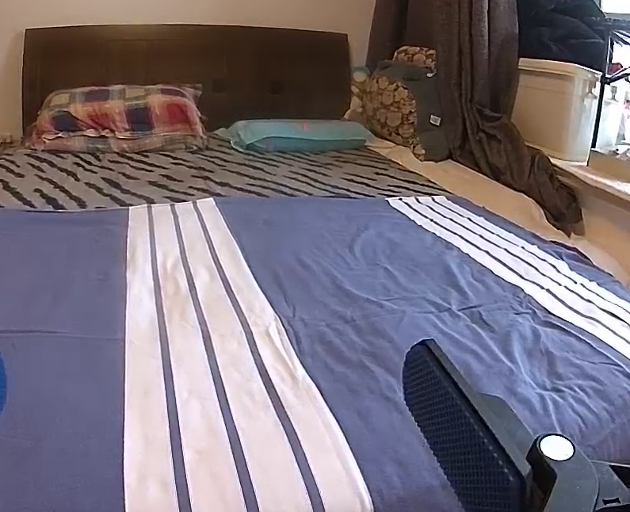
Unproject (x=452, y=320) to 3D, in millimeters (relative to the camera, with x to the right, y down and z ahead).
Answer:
(205, 96, 697)

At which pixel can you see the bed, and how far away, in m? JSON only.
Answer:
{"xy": [49, 324], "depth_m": 0.565}

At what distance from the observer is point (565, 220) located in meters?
1.335

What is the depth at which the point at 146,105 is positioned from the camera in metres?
1.646

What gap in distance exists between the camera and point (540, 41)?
1.469 m

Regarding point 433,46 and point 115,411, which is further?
point 433,46

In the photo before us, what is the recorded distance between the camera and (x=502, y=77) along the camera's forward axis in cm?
161.4

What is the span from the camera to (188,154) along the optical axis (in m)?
1.630

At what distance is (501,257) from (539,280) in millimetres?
122

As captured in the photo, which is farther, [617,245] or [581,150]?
[581,150]

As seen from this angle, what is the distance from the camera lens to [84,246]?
0.818 metres

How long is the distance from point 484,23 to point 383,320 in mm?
1333

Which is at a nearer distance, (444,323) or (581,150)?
(444,323)

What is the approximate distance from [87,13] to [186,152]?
2.889ft

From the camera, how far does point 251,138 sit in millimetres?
1762

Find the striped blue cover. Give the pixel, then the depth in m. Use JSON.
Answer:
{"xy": [366, 301], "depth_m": 0.718}

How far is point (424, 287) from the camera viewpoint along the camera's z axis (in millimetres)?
801

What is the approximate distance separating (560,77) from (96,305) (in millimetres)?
1518

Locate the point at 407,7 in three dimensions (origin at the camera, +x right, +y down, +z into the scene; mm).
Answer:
(488, -1146, 2082)
